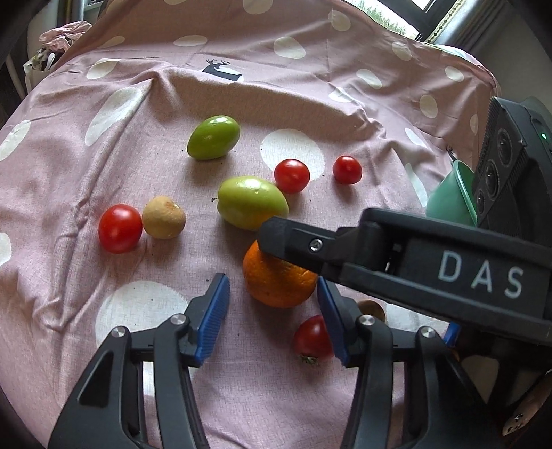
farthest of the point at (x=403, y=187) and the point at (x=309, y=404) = the point at (x=403, y=187)
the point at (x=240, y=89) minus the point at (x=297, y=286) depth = 0.082 metres
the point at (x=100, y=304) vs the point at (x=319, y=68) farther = the point at (x=319, y=68)
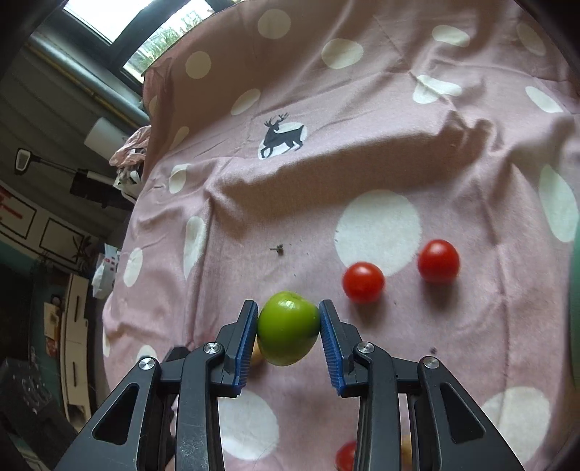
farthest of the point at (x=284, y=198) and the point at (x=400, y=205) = the point at (x=284, y=198)
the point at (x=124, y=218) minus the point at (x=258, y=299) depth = 1.329 metres
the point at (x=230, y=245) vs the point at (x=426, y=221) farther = the point at (x=230, y=245)
